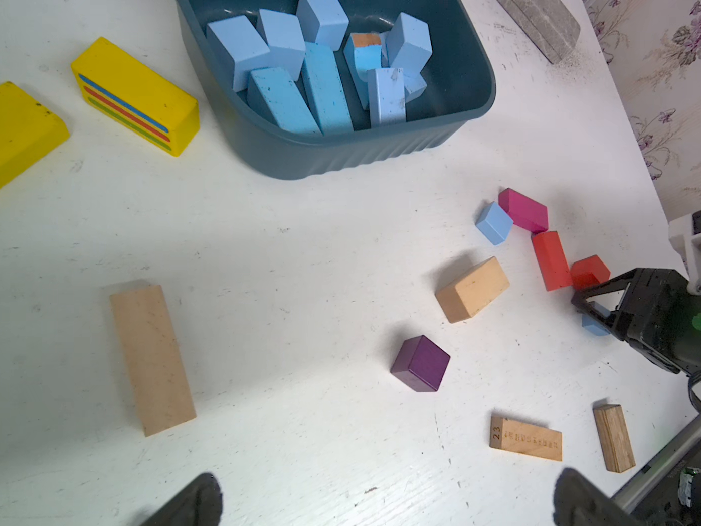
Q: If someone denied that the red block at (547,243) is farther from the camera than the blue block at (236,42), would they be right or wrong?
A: wrong
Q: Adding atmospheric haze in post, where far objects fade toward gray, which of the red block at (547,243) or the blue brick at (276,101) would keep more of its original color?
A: the blue brick
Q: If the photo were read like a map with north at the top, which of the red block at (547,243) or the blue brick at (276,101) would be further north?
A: the blue brick
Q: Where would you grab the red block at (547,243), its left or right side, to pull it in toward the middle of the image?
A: left
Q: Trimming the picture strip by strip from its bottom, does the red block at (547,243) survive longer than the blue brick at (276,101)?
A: no
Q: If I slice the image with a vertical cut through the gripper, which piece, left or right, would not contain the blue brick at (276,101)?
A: right
